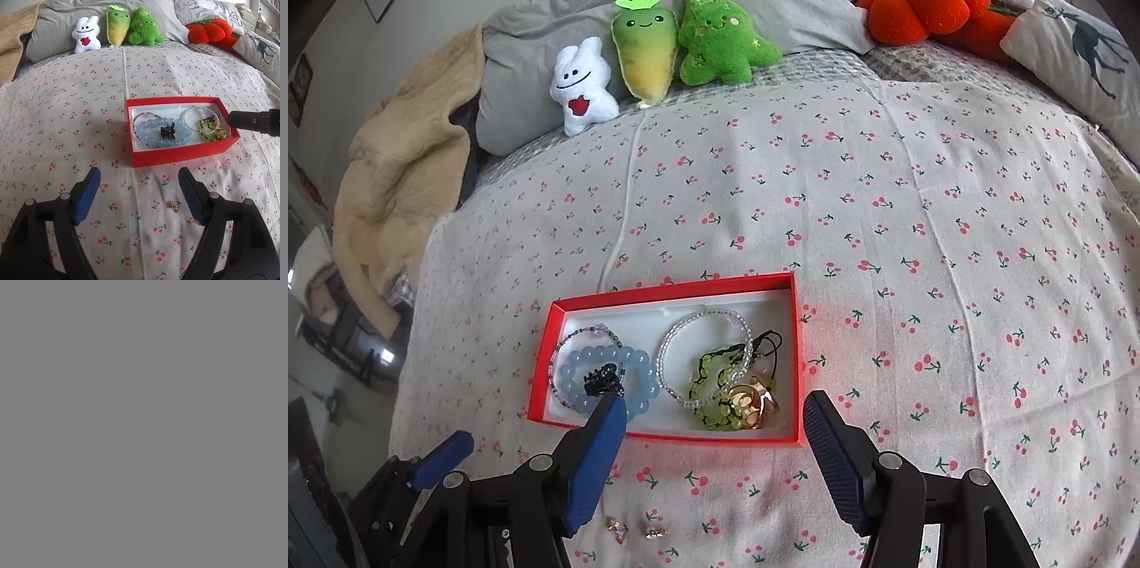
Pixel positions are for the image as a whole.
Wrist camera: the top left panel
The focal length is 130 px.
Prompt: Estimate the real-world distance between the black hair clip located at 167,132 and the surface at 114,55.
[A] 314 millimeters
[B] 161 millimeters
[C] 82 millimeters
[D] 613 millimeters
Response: [A]

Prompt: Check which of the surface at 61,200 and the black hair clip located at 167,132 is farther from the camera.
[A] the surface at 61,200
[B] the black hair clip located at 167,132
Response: [B]

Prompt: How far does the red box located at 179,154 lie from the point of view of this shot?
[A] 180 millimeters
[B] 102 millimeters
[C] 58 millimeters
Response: [A]

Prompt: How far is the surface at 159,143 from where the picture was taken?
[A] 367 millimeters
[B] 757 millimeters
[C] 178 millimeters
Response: [C]

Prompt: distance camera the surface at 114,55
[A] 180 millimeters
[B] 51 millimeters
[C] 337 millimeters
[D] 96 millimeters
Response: [C]

